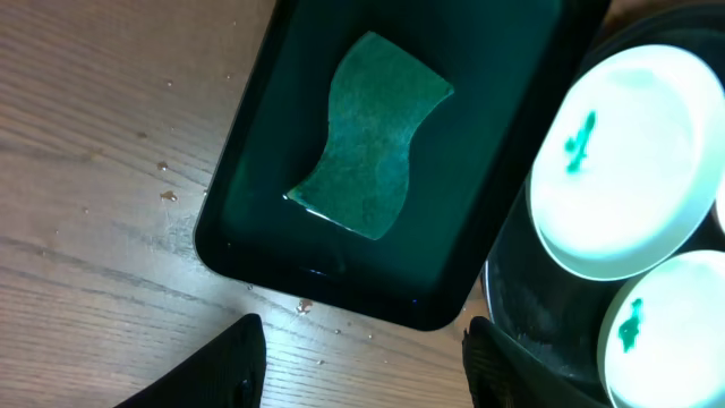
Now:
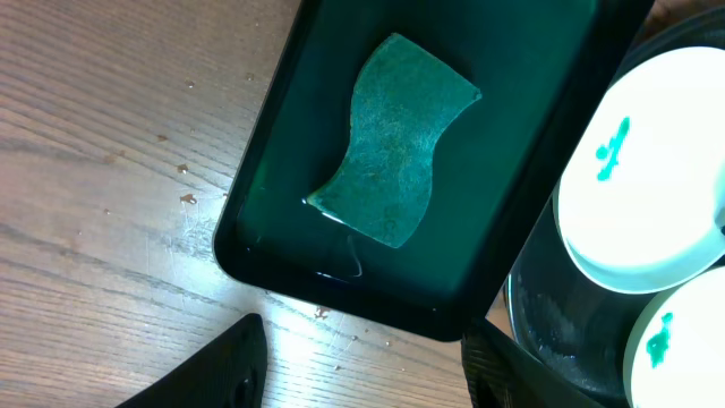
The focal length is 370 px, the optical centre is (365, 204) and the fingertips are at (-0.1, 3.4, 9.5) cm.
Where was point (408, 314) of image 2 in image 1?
[390, 306]
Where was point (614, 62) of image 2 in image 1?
[577, 59]
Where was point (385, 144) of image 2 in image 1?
[362, 138]
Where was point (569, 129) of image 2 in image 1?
[537, 123]
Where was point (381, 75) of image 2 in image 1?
[357, 72]
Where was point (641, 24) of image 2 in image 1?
[601, 23]
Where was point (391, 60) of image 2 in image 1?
[366, 57]
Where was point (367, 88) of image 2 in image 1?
[344, 85]
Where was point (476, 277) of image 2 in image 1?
[454, 268]
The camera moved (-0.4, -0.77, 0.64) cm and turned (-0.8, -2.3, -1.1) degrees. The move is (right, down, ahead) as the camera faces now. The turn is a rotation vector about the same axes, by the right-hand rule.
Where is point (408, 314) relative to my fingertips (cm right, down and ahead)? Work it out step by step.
Same point in image 1: (390, 306)
Lens distortion: small
Corrected for the turn = (390, 306) rotated by (0.8, 2.3, 1.1) degrees = (403, 301)
Disparity in y = 301 - 314 = -13 px
Pixels from centre = 301 - 204 = 97 px
Depth = (focal length × move down - pixels from centre × move ahead) / disparity = (370 × (-0.77) - 97 × 0.64) / (-13) = (-284.9 - 62.08) / (-13) = -346.98 / (-13) = 26.7 cm
Right of the camera = (x - centre x) × depth / focal length = (408 - 365) × 26.7 / 370 = 3.1 cm
Down from the camera = (y - centre y) × depth / focal length = (314 - 204) × 26.7 / 370 = 7.9 cm
Offset = (right, down, depth) - fingertips = (3.1, 7.9, 26.7) - (-0.1, 3.4, 9.5) = (3.2, 4.5, 17.2) cm
Would the fingertips close on that exact spot? no
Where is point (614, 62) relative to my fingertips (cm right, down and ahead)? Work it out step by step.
Same point in image 1: (577, 59)
Lens distortion: small
Corrected for the turn = (577, 59) rotated by (0.8, 2.3, 1.1) degrees = (601, 54)
Disparity in x = 601 - 614 = -13 px
Pixels from centre = 601 - 365 = 236 px
Depth = (focal length × move right - pixels from centre × move ahead) / disparity = (370 × (-0.4) - 236 × 0.64) / (-13) = (-148 - 151.04) / (-13) = -299.04 / (-13) = 23.0 cm
Right of the camera ≈ 15.7 cm
Down from the camera ≈ -9.0 cm
Offset = (right, down, depth) - fingertips = (15.7, -9.0, 23.0) - (-0.1, 3.4, 9.5) = (15.8, -12.4, 13.5) cm
Would the fingertips close on that exact spot? no
